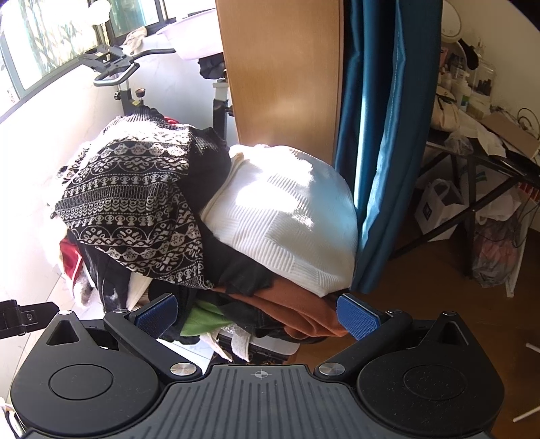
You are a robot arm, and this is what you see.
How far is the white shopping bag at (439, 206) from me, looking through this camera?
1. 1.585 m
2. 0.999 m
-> 2. 0.999 m
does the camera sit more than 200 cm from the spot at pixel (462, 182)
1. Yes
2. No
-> 2. No
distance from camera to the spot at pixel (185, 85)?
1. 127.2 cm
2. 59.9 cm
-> 1. 127.2 cm
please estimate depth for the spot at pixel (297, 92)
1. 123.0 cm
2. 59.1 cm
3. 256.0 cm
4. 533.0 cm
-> 2. 59.1 cm
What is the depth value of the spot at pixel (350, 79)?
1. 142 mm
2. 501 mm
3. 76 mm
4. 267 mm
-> 2. 501 mm
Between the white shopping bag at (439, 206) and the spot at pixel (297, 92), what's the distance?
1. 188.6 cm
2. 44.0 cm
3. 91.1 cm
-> 3. 91.1 cm
